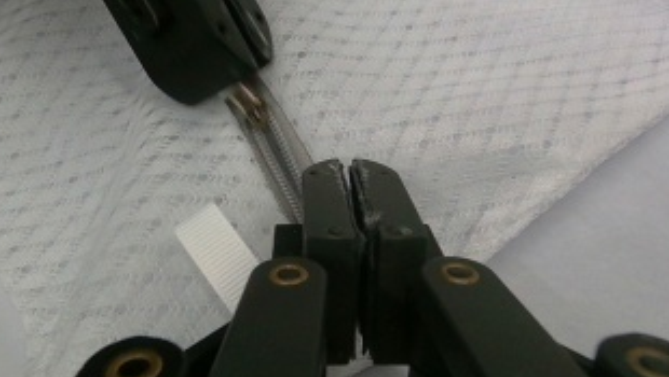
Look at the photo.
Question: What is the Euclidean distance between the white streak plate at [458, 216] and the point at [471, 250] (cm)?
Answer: This photo doesn't show any white streak plate.

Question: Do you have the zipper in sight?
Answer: yes

